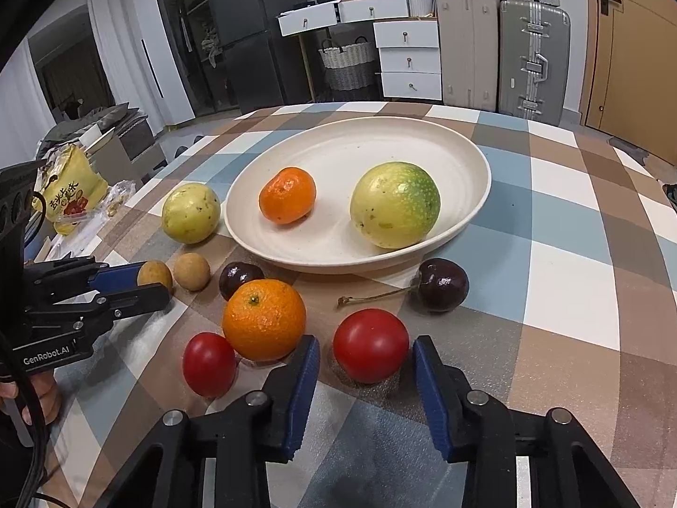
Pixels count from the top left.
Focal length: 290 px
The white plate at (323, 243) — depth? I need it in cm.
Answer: 18.5 centimetres
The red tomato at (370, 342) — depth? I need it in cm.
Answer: 11.1 centimetres
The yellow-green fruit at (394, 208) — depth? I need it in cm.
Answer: 14.0 centimetres
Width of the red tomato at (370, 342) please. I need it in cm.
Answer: 3.1 centimetres
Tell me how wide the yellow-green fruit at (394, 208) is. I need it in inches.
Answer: 1.8 inches
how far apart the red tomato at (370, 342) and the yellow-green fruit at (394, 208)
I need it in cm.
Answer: 6.7 centimetres
